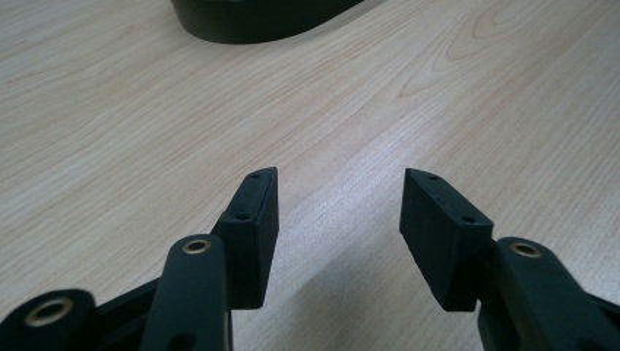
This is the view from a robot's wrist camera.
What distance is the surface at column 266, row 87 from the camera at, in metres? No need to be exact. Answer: 0.20
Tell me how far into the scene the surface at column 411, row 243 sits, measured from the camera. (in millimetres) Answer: 94
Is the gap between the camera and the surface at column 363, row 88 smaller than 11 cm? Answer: no
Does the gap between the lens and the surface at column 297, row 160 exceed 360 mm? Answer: no
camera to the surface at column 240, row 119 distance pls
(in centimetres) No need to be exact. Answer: 18
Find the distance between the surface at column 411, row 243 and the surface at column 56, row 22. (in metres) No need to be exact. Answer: 0.36
